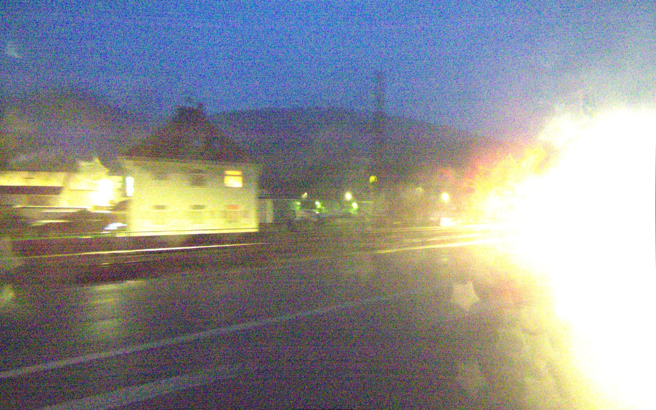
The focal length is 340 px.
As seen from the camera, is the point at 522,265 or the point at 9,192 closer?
the point at 522,265

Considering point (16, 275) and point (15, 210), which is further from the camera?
point (15, 210)

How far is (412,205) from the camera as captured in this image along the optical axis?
6899 cm

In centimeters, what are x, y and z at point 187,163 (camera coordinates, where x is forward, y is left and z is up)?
(3364, 1432, 428)

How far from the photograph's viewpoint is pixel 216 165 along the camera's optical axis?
115 ft

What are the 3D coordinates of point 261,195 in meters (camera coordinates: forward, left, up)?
(39.17, 8.03, 1.34)

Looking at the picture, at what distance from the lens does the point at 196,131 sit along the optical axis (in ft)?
119

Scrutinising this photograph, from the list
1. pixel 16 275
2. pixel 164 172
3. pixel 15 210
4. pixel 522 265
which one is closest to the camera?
pixel 16 275

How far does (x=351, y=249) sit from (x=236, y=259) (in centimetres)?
404

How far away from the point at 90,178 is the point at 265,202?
3456 cm

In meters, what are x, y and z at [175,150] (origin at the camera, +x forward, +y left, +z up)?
(33.17, 15.29, 5.43)

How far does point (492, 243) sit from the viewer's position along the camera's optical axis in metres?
14.1

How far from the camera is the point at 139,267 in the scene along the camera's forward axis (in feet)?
25.1

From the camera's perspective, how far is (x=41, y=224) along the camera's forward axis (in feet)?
125

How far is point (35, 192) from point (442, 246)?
6261 centimetres

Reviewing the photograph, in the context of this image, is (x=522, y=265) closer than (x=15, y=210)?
Yes

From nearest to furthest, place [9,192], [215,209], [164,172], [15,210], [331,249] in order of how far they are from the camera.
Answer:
[331,249] < [164,172] < [215,209] < [15,210] < [9,192]

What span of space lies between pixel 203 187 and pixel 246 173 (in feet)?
15.2

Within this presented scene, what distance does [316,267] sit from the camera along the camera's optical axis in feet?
26.8

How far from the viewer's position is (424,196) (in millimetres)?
72330

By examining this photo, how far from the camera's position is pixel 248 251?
973 centimetres

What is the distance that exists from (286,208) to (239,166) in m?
15.4

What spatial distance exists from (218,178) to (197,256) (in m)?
27.9
